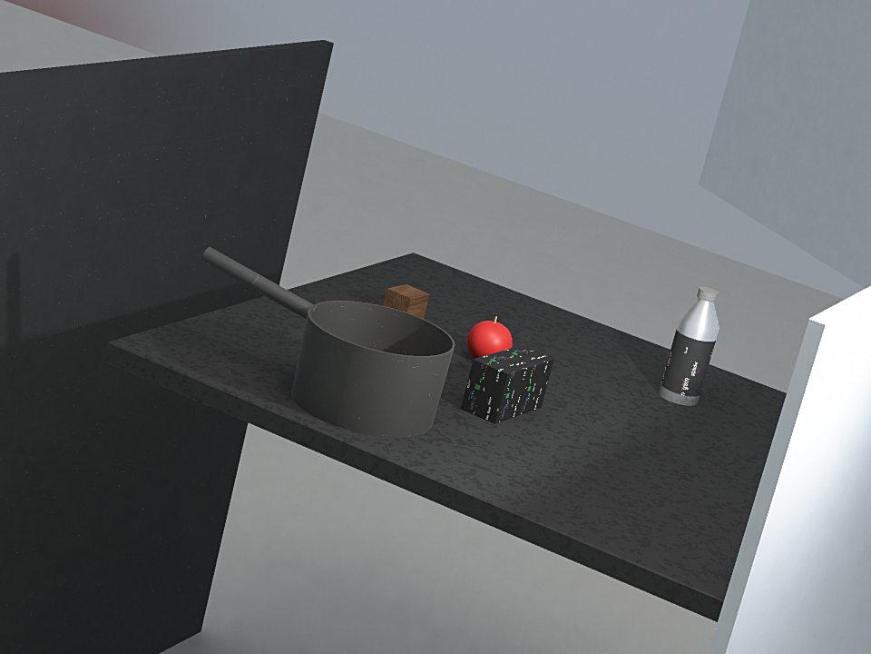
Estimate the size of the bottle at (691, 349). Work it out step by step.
Actual span: about 17.9 cm
Edges: (676, 402), (709, 288)
Span in the image = sqrt((709 - 676)^2 + (402 - 288)^2) = 119 px
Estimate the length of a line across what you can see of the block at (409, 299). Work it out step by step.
Actual span: about 6.5 cm
Edges: (386, 292), (426, 305)
Span in the image = sqrt((426 - 386)^2 + (305 - 292)^2) = 42 px
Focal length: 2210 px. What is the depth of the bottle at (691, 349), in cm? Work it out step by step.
Depth = focal length * actual span / span in the image = 2210 * 17.9 / 119 = 332.4 cm
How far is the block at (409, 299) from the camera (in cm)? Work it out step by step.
Depth = focal length * actual span / span in the image = 2210 * 6.5 / 42 = 342.0 cm
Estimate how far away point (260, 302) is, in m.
3.290
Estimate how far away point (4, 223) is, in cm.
309.6
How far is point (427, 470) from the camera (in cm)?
280.2
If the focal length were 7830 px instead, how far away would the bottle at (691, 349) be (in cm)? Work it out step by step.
Depth = focal length * actual span / span in the image = 7830 * 17.9 / 119 = 1177.8 cm
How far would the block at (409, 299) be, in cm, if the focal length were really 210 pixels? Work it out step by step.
Depth = focal length * actual span / span in the image = 210 * 6.5 / 42 = 32.5 cm
